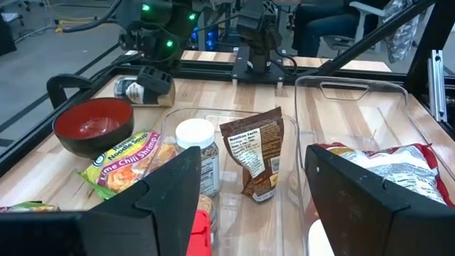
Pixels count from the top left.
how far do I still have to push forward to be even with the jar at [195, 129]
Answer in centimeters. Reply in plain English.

Only counting the approach direction, the jar at [195, 129] is forward of the fingertip plane by 18.8cm.

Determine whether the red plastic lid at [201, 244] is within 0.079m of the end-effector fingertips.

No

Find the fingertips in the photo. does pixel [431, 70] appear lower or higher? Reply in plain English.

Pixel [431, 70] is higher in the photo.

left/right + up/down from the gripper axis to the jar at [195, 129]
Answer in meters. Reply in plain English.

Aligning the claw with the jar at [195, 129] in the tool frame takes 0.054m left and 0.071m down.

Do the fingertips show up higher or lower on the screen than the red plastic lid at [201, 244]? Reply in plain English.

The fingertips are higher in the camera image.

